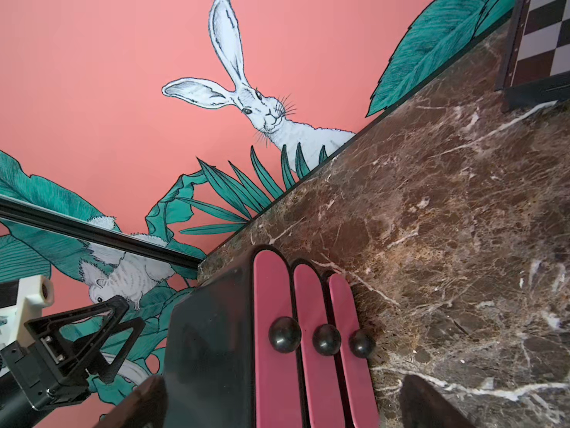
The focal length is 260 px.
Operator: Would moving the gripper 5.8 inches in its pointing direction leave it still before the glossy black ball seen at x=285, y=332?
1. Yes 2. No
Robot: 2.
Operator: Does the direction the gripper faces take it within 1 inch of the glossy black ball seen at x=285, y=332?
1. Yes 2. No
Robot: 2.
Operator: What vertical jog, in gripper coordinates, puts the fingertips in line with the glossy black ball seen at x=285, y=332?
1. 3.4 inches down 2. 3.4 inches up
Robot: 1.
